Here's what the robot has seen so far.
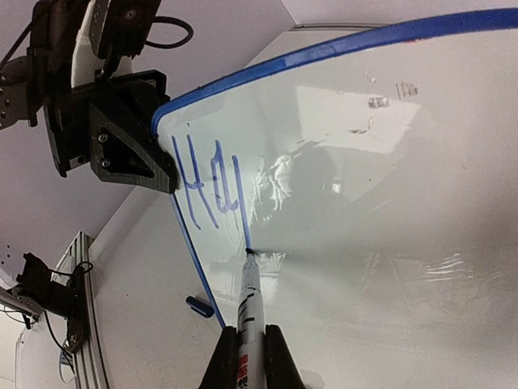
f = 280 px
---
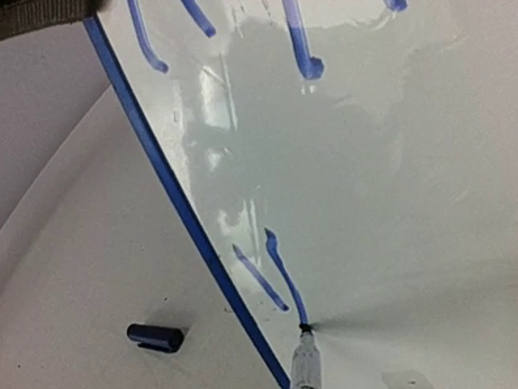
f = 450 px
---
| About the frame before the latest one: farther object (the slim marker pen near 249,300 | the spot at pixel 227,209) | The spot at pixel 227,209. |
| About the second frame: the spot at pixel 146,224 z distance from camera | 339 millimeters. |
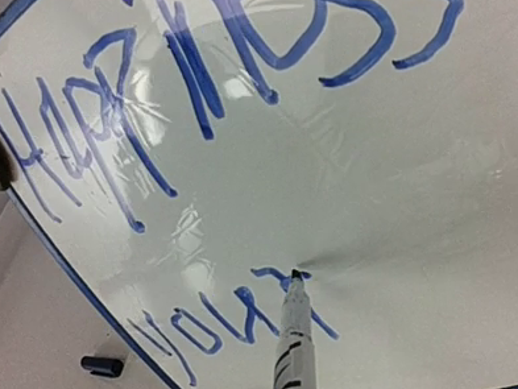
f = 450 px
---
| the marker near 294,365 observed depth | 106 millimeters. |
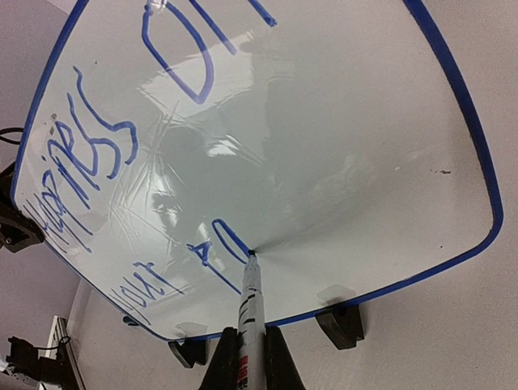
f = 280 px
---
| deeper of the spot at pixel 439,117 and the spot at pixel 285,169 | The spot at pixel 285,169. |
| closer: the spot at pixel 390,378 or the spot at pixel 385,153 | The spot at pixel 385,153. |
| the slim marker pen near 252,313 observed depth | 97 millimeters. |
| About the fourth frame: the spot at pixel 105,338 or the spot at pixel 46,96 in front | The spot at pixel 46,96. |
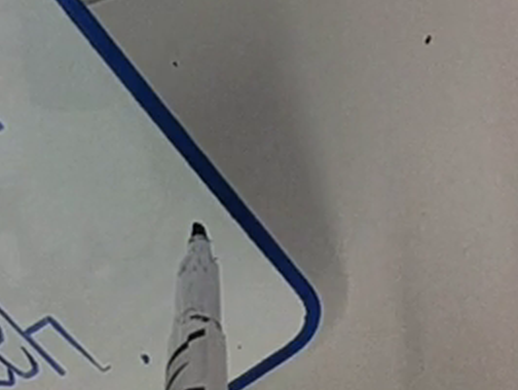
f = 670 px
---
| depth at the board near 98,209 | 229 millimeters. |
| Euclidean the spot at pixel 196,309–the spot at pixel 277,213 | 220 millimeters. |
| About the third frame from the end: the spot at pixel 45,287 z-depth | 426 millimeters. |
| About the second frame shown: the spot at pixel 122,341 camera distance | 280 millimeters. |
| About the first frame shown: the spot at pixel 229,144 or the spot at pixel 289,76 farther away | The spot at pixel 229,144. |
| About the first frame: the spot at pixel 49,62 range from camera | 182 millimeters. |
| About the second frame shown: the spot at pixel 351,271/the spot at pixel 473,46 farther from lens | The spot at pixel 351,271. |
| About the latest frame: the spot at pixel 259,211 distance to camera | 345 millimeters. |
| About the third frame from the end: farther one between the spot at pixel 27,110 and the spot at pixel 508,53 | The spot at pixel 27,110. |
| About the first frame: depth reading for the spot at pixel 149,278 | 386 millimeters. |
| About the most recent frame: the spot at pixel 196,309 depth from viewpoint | 121 millimeters. |
